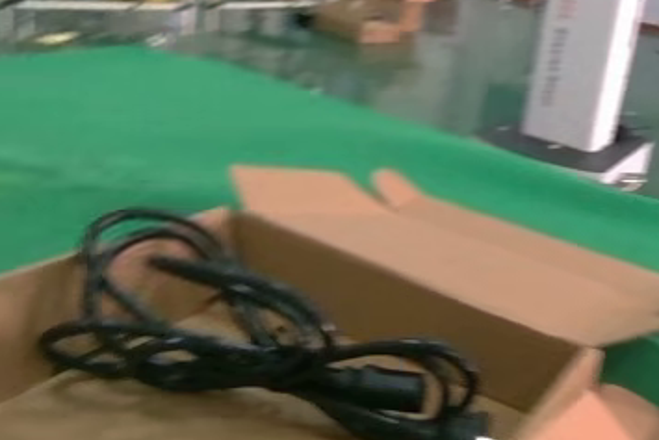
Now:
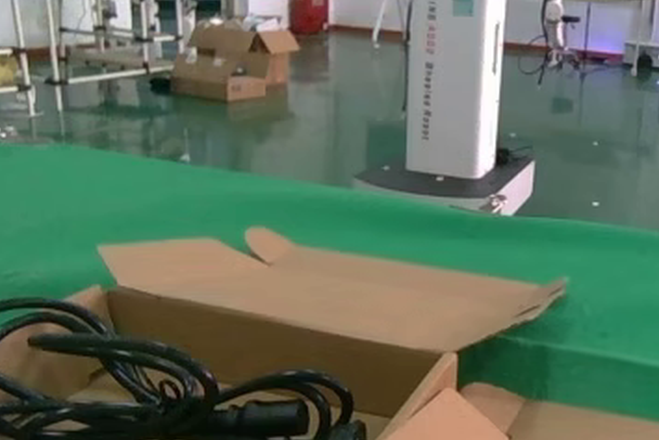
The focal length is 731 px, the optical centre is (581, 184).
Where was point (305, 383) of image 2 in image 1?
[428, 355]
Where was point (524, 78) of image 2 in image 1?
[652, 57]
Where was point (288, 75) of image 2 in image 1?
[419, 25]
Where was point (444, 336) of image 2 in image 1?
[582, 326]
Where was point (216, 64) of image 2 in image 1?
[354, 5]
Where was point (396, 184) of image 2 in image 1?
[513, 146]
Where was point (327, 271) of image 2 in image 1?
[452, 228]
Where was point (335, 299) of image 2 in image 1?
[462, 261]
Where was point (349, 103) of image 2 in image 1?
[473, 60]
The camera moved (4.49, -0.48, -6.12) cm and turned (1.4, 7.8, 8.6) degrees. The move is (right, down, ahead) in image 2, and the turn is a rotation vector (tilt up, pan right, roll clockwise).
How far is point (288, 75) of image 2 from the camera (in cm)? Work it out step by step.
Same point in image 1: (419, 25)
Lens distortion: small
Corrected for the turn = (419, 25) rotated by (-1.4, -7.8, -8.6) degrees = (290, 72)
Shift in y = 72 - 75 = -3 px, too small to triangulate
Estimated depth ≈ 535.4 cm
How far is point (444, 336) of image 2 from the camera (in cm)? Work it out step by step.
Same point in image 1: (582, 326)
Lens distortion: small
Corrected for the turn = (582, 326) rotated by (-1.4, -7.8, -8.6) degrees = (505, 351)
Shift in x = 505 - 444 = 61 px
Pixels from centre = 505 - 581 = -76 px
Depth = (focal length * move right - pixels from centre * move ahead) / shift = (731 * 4.49 - (-76) * (-6.12)) / 61 = (3282.19 - 465.12) / 61 = 2817.07 / 61 = 46.2 cm
